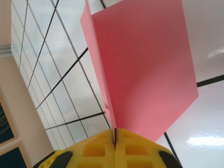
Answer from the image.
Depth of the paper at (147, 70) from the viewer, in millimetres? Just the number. 128
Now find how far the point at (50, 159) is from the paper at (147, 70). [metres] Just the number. 0.180
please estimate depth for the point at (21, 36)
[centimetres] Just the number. 44.2
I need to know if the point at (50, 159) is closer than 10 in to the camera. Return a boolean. true
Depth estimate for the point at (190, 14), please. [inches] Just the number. 4.1
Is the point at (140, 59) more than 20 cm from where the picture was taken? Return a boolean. false
